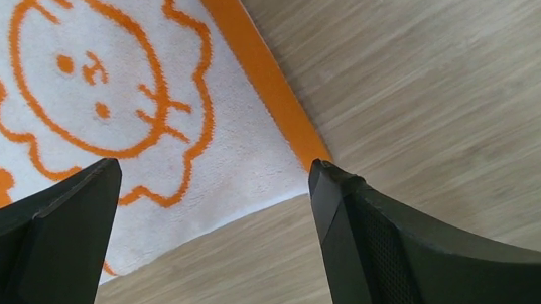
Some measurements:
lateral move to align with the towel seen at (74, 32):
Left 3.1in
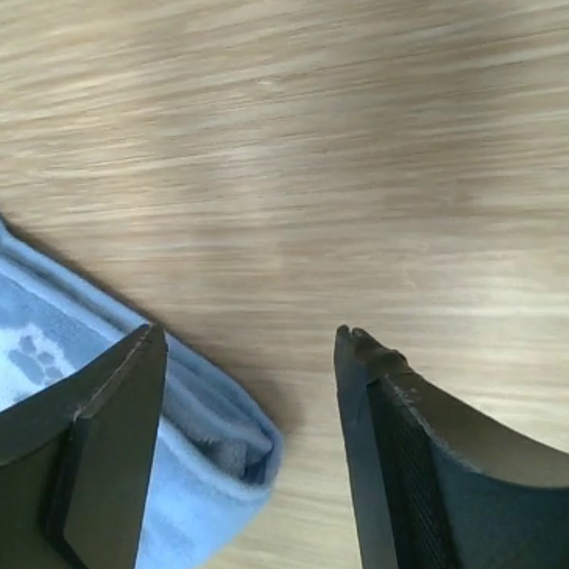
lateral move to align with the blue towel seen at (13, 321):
Left 3.9in
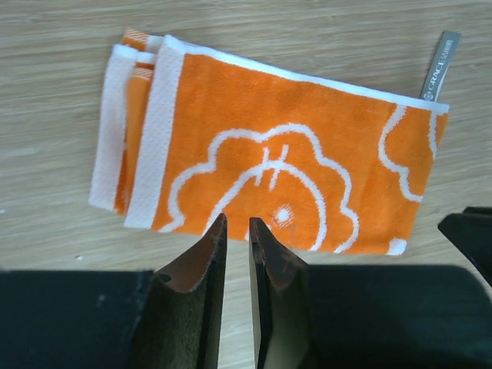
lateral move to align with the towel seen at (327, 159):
Right 2.6in
